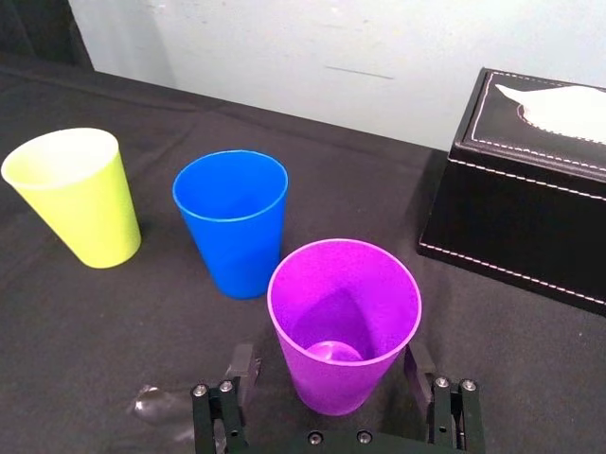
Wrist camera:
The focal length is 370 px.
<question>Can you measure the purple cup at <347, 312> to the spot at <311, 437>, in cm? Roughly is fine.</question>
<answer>9 cm</answer>
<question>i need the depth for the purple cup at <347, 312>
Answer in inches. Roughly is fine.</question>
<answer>8 in</answer>
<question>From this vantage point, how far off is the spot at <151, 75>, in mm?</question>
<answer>834 mm</answer>
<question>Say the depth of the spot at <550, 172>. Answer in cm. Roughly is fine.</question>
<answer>20 cm</answer>
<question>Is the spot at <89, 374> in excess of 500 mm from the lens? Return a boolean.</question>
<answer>False</answer>
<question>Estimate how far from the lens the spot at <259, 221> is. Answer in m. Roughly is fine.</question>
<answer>0.19 m</answer>
